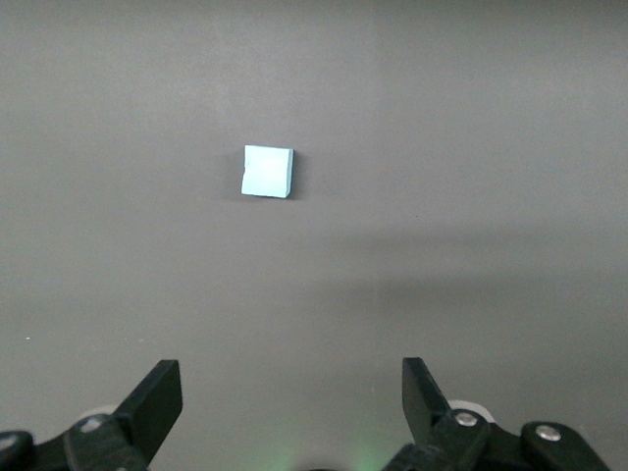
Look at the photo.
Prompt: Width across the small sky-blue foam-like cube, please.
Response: 62 millimetres

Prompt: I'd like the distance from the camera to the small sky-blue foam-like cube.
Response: 515 millimetres

